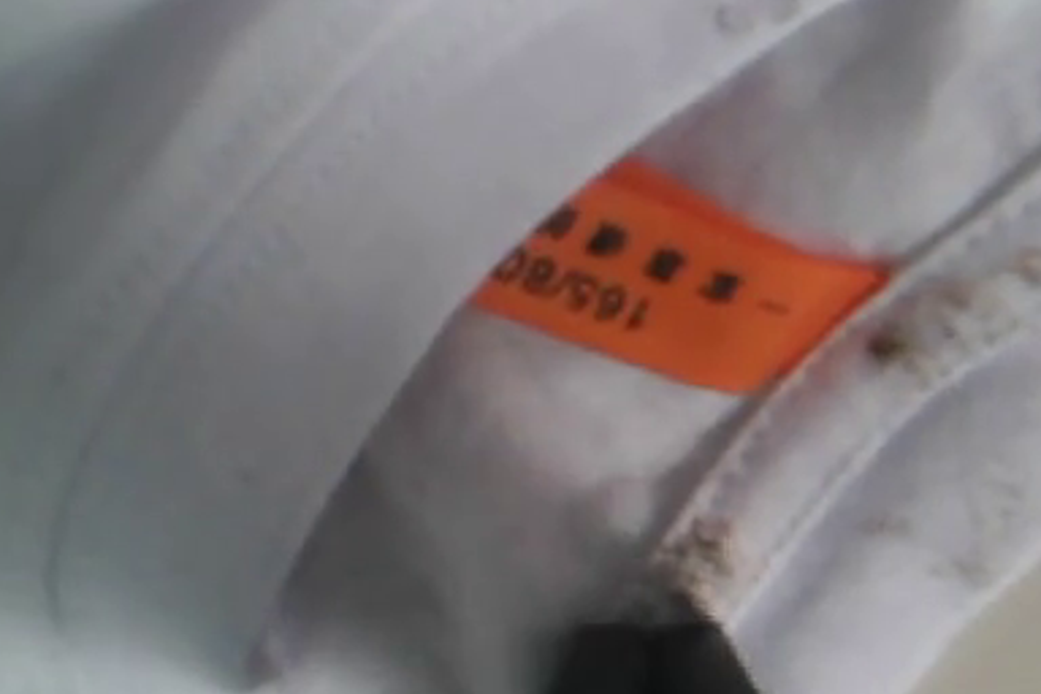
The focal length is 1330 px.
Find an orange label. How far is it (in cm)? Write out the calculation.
Pixel: (679, 286)
Opposite edges: (540, 227), (814, 346)
Size in pixels = √((814 - 540)² + (346 - 227)²) = 299 px
Physical size ≈ 2.4 cm
Depth = focal length · physical size / size in pixels = 1330 · 2.4 / 299 = 10.7 cm
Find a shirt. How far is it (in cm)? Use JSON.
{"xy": [1031, 391], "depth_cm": 10.6}
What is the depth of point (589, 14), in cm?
10.1
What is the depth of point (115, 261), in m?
0.102
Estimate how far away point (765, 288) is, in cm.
10.6
